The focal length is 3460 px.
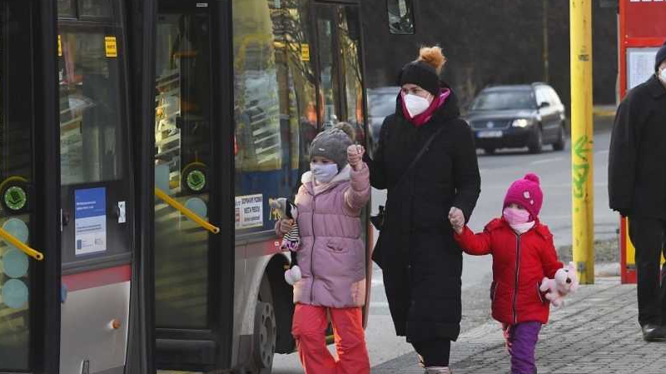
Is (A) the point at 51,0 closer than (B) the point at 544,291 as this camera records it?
Yes

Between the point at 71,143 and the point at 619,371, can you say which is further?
the point at 619,371

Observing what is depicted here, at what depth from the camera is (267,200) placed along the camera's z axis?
60.9 ft

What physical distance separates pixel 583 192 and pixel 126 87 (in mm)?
14741

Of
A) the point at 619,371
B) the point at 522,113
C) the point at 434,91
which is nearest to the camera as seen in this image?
the point at 434,91

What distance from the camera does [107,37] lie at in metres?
15.2

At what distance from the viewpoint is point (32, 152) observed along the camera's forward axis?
545 inches

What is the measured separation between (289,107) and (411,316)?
315 cm

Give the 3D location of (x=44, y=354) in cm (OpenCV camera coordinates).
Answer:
(-118, 68, 1412)

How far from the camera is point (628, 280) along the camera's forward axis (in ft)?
96.0

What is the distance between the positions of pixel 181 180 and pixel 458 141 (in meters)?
1.87

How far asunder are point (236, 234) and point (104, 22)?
2.88 m

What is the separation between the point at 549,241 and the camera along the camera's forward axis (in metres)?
16.6

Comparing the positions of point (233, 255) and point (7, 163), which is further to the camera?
point (233, 255)

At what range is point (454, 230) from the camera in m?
16.0

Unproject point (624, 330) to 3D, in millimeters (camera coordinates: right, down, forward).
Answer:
(1945, 954, 23092)

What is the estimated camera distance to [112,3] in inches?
604

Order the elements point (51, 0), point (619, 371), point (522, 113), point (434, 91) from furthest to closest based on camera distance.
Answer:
point (522, 113) → point (619, 371) → point (434, 91) → point (51, 0)

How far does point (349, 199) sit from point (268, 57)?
2.44m

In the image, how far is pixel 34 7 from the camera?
1367 centimetres

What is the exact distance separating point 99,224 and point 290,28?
4.41 metres

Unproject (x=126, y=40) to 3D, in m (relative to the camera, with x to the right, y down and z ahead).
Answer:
(-0.92, -0.66, 15.48)

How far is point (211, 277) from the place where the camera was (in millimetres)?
17337
